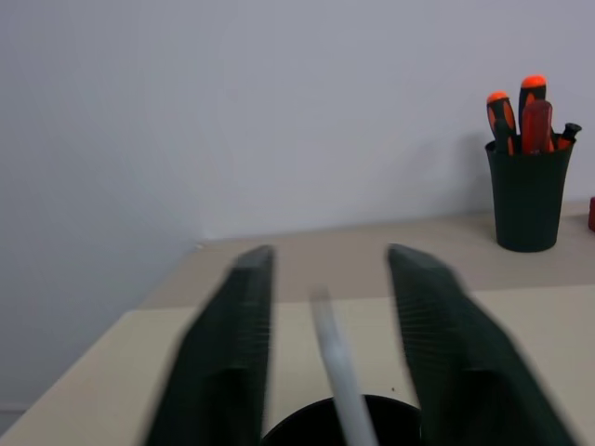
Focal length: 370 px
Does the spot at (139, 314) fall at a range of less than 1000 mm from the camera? yep
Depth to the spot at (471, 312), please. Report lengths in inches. 2.7 in
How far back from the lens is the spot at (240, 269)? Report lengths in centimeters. 8.1 cm
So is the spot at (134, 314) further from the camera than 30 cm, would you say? yep
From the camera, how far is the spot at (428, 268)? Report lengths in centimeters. 8.1 cm
